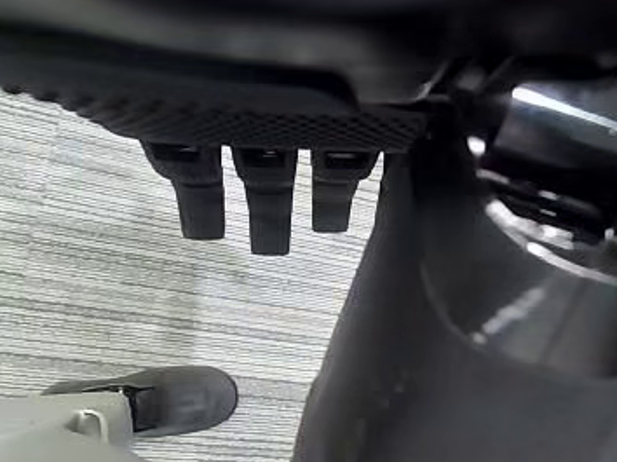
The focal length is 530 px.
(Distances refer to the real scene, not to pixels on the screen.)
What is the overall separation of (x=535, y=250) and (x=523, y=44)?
0.02 m

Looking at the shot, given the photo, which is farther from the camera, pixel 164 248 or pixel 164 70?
pixel 164 248

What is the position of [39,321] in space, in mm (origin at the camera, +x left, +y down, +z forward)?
(280, 95, 561)

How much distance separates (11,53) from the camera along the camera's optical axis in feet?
0.21

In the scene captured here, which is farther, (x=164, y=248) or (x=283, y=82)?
(x=164, y=248)

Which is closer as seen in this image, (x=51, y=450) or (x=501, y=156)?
(x=501, y=156)

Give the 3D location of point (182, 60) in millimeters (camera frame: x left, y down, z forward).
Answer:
(15, -20, 64)

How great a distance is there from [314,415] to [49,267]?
548 millimetres

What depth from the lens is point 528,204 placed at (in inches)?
2.74

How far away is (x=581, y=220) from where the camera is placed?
6.8 cm

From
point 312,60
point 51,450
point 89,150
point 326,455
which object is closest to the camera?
point 312,60

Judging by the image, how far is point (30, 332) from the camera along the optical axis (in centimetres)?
55.8

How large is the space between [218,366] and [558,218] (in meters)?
0.57

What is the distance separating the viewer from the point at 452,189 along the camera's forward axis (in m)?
0.07

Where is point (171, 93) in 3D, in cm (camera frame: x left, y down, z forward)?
(1.8, -1.8, 7.2)

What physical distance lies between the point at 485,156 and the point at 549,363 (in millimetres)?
28

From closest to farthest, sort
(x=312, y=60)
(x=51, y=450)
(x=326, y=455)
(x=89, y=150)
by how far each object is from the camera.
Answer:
(x=312, y=60) → (x=326, y=455) → (x=51, y=450) → (x=89, y=150)

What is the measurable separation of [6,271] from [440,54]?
1.962 feet

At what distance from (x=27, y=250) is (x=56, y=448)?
0.44 meters

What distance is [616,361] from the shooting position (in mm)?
67

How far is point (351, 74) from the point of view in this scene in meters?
0.07

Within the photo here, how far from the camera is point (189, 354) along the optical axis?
59.7cm

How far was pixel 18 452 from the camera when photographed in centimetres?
17.9
